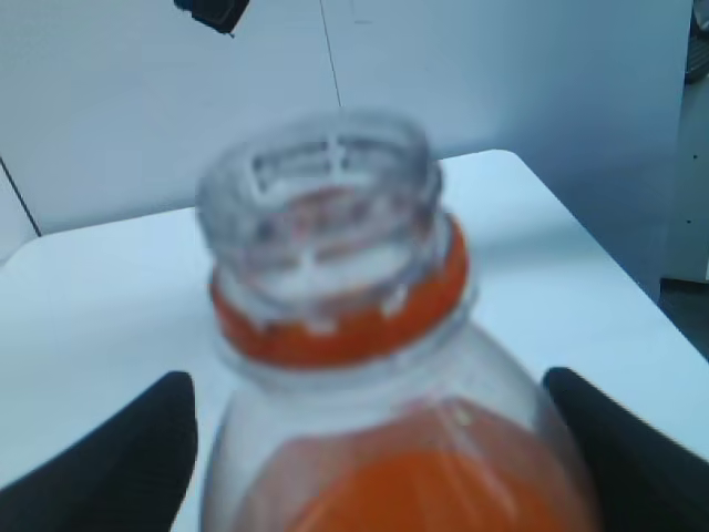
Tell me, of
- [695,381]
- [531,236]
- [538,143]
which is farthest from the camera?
[538,143]

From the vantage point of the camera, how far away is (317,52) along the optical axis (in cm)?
54.0

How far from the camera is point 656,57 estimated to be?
1.777 feet

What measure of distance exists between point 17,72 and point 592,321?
56.4 cm

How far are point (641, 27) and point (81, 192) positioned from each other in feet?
1.98

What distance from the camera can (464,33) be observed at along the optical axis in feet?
1.74

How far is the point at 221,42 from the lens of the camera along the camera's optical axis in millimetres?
532

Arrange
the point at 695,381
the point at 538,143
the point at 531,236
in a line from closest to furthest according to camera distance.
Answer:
the point at 695,381, the point at 531,236, the point at 538,143

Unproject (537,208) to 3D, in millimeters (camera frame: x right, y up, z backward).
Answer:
(155, 33, -461)

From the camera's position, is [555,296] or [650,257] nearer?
[555,296]

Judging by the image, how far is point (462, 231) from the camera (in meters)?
0.46

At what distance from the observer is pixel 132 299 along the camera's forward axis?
47.1 centimetres

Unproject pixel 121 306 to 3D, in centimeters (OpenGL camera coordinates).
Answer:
(-19.9, -5.0, -46.7)

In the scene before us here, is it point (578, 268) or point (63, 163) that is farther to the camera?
point (63, 163)

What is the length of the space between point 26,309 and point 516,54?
1.704ft

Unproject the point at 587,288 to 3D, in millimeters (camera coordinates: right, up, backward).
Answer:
(156, -27, -366)

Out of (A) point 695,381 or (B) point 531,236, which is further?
(B) point 531,236

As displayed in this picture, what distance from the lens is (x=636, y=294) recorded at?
1.158 feet

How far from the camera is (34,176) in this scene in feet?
1.96

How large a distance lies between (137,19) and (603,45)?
447 mm

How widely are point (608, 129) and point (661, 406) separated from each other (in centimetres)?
37.9

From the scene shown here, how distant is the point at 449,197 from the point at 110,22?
0.36 m

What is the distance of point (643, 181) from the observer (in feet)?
2.02
